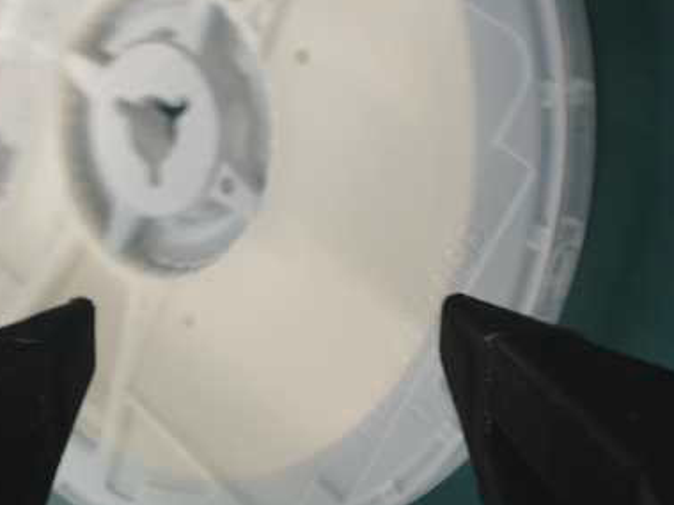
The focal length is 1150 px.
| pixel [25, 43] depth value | 0.261 metres |
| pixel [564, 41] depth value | 0.187 metres |
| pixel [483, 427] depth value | 0.120 metres |
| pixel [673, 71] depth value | 0.180 metres |
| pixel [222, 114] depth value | 0.229 metres |
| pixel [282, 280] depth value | 0.225 metres |
